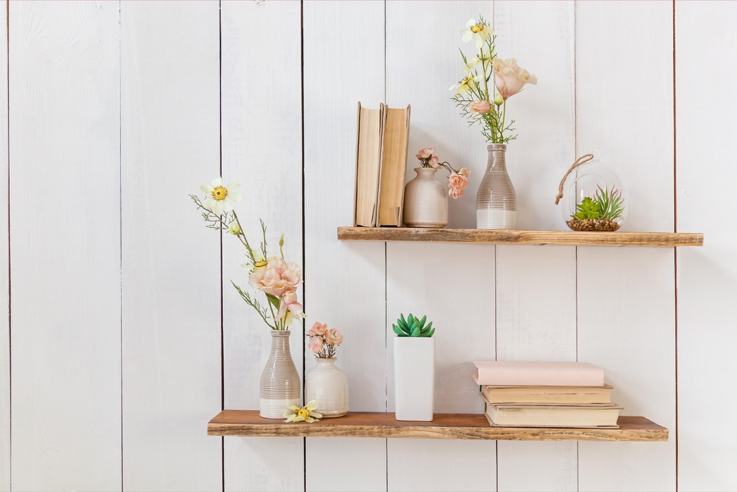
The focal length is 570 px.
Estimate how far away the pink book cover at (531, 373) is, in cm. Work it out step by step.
Opposite edges: (474, 373), (604, 374)
Actual size ≈ 25.0 cm
Size in pixels = √((604 − 474)² + (374 − 373)²) = 130 px
Depth = focal length × actual size / size in pixels = 570 × 25.0 / 130 = 109.6 cm
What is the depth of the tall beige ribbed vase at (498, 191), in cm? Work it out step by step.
Opposite edges: (496, 143), (496, 229)
Actual size ≈ 17.0 cm
Size in pixels = 229 − 143 = 86 px
Depth = focal length × actual size / size in pixels = 570 × 17.0 / 86 = 112.7 cm
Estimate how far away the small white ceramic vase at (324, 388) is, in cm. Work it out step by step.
Opposite edges: (327, 358), (327, 417)
Actual size ≈ 11.7 cm
Size in pixels = 417 − 358 = 59 px
Depth = focal length × actual size / size in pixels = 570 × 11.7 / 59 = 113.0 cm
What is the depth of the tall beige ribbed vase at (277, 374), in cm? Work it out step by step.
Opposite edges: (282, 330), (279, 419)
Actual size ≈ 17.5 cm
Size in pixels = √((282 − 279)² + (419 − 330)²) = 89 px
Depth = focal length × actual size / size in pixels = 570 × 17.5 / 89 = 112.1 cm
